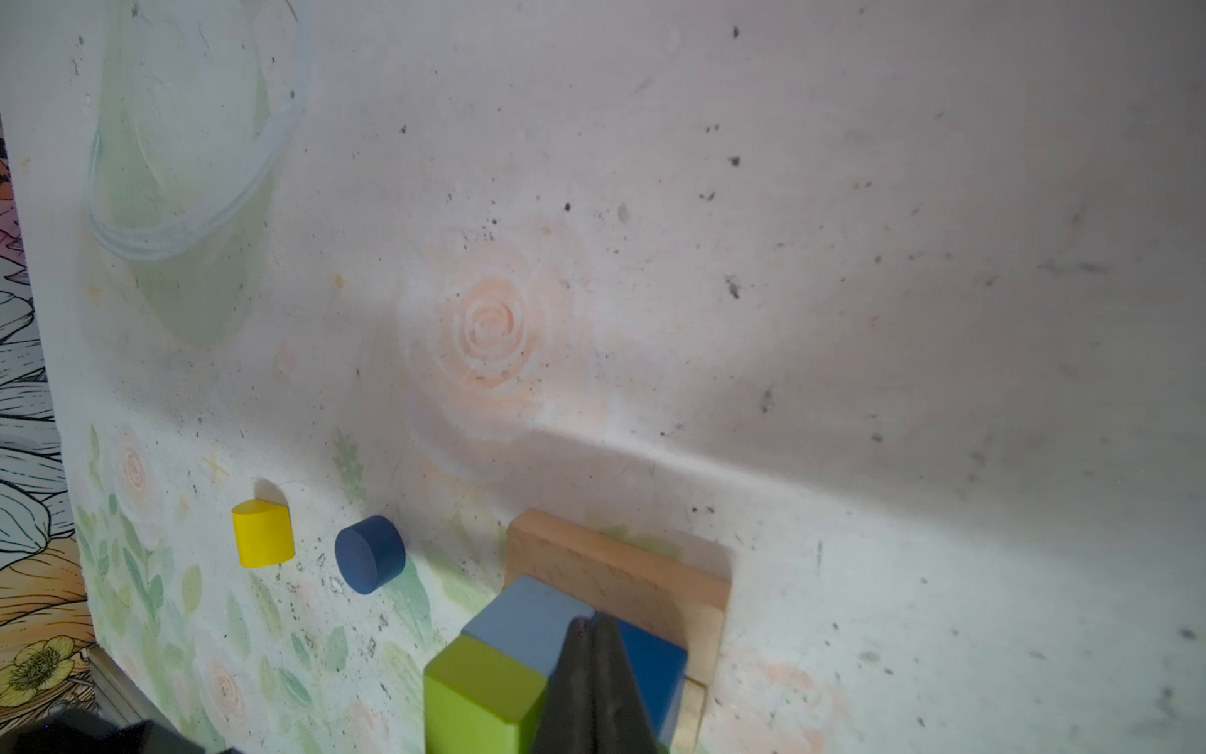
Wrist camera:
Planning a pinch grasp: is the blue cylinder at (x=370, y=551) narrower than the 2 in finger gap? Yes.
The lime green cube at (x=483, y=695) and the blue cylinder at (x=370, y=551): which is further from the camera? Farther: the blue cylinder
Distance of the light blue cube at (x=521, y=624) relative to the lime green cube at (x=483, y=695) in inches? I get 0.9 in.
